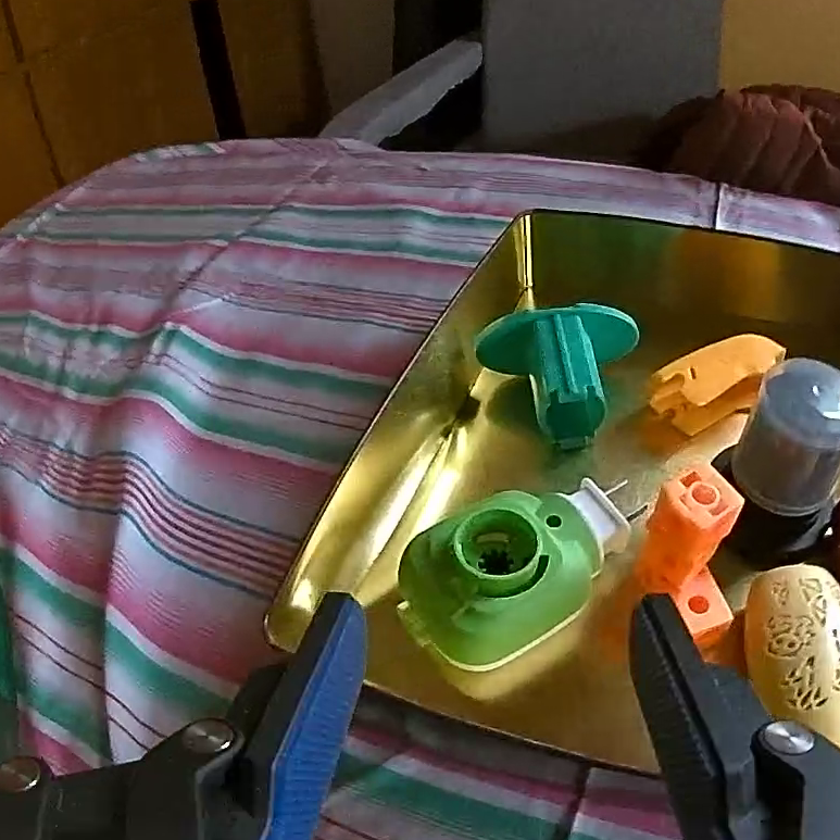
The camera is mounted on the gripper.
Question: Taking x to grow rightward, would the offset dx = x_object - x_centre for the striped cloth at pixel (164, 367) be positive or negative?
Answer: Negative

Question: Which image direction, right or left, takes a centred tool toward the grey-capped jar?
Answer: Right

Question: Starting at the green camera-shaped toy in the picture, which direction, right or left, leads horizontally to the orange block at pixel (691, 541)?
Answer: Right

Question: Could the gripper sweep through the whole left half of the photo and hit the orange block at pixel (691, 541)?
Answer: No

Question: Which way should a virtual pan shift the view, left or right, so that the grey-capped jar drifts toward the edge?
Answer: Left

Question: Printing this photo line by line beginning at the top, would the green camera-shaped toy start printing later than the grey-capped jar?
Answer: Yes

